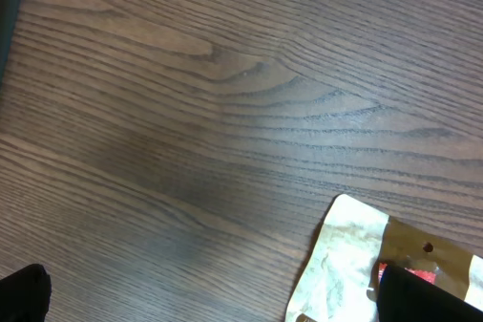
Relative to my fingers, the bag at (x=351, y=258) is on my right.
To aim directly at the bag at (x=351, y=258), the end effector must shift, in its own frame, down.
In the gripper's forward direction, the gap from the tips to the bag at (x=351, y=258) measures 119 mm.
